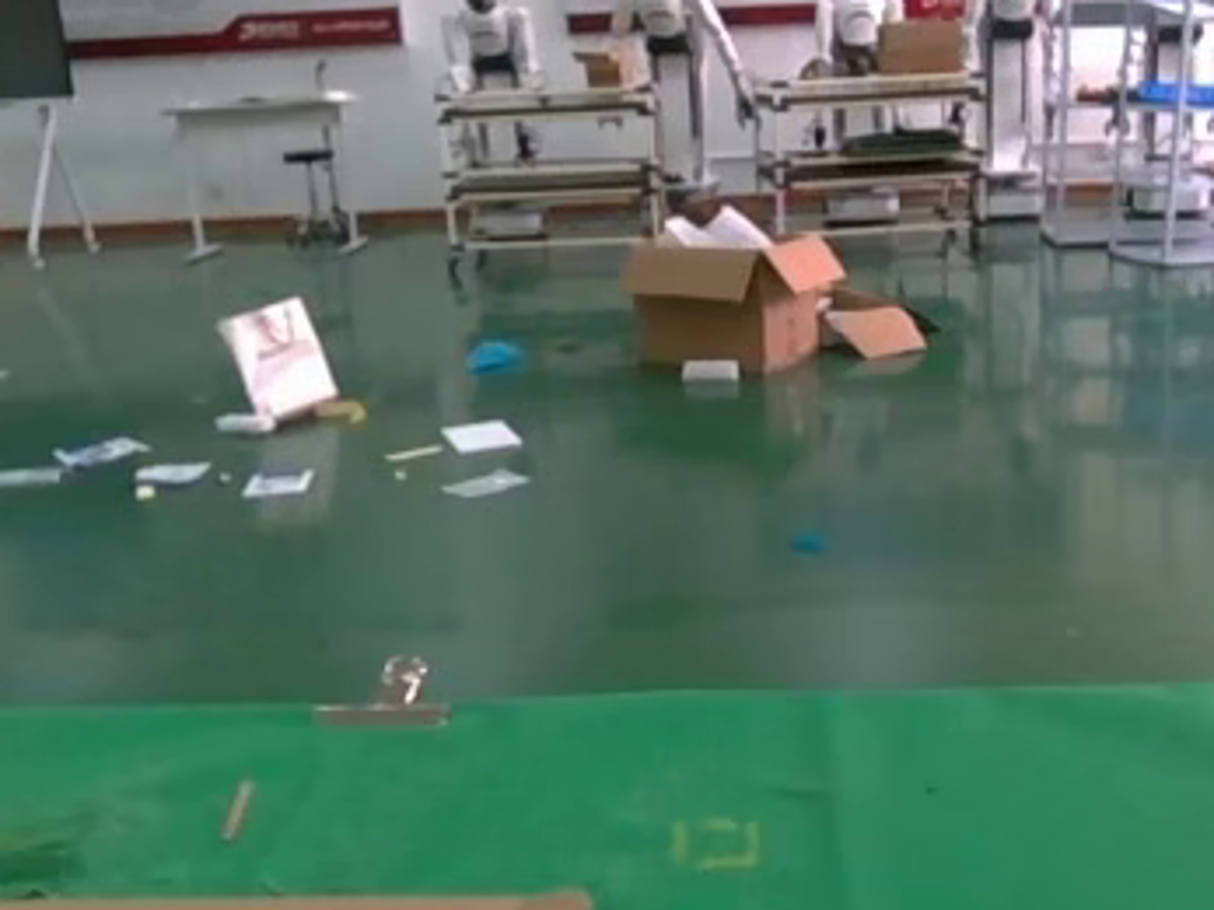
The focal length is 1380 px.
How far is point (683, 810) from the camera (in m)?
0.66
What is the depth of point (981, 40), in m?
6.68
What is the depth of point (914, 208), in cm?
686.5
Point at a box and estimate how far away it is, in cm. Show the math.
Pixel: (711, 302)
Edge pixels: (638, 308), (817, 303)
Apparent span = sqrt((817 - 638)^2 + (308 - 303)^2) = 179 px
Physical span: about 56.3 cm
Distance = focal length * physical span / apparent span = 1380 * 56.3 / 179 = 434.0 cm
